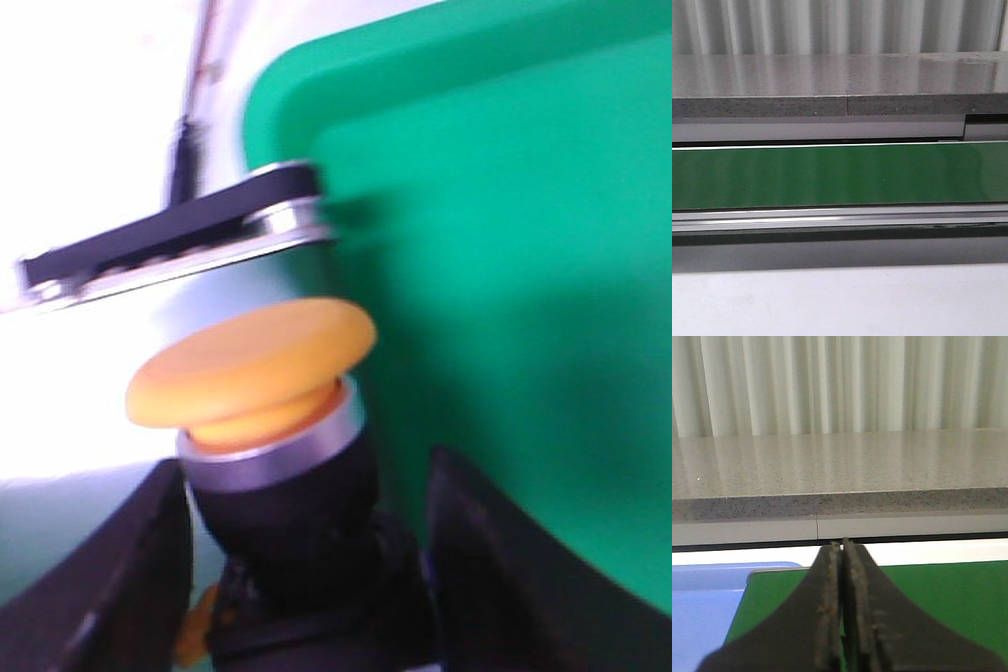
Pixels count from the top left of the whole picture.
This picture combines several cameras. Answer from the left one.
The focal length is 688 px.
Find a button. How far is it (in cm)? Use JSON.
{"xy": [253, 368], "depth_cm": 10.0}
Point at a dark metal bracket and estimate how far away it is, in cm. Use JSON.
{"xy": [167, 240], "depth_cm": 22.6}
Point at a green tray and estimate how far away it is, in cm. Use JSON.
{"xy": [562, 254], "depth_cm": 26.5}
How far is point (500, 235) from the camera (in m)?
0.268
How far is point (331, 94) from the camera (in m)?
0.265
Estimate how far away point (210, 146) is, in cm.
29.1
